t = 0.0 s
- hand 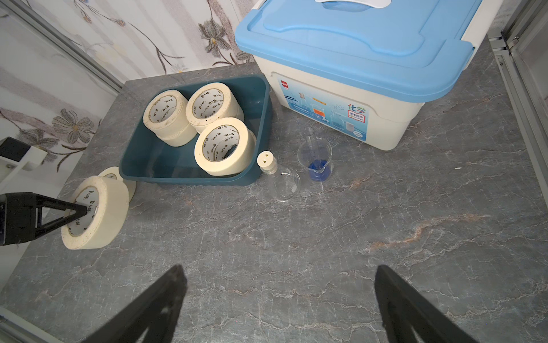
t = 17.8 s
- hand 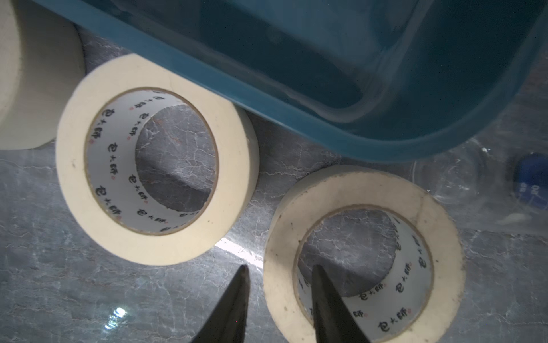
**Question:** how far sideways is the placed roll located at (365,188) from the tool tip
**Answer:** Right: 4.7 cm.

